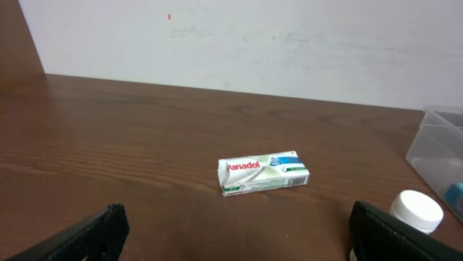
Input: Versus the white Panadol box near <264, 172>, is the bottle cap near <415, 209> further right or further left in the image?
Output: right
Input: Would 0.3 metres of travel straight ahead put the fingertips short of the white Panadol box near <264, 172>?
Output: no
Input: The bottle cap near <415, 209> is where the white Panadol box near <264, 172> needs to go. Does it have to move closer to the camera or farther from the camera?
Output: closer
